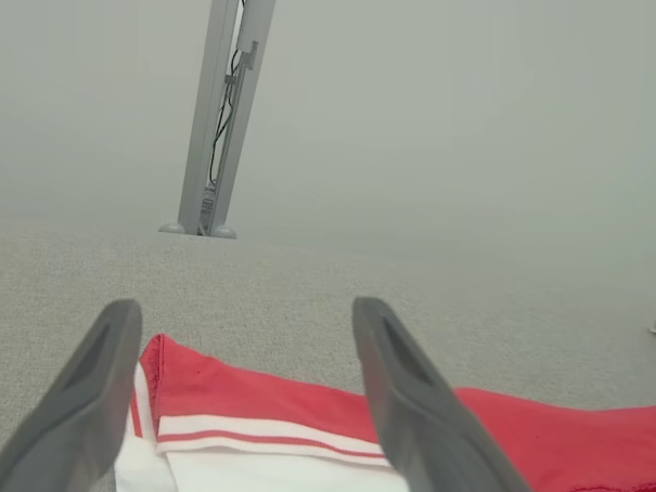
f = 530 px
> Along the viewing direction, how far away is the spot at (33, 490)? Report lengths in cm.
5.8 centimetres, roughly.
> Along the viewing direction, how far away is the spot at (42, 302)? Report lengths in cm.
31.2 centimetres, roughly.
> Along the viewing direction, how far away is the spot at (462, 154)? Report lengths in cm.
82.0 centimetres, roughly.
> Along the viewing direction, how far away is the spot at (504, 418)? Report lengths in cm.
30.3 centimetres, roughly.
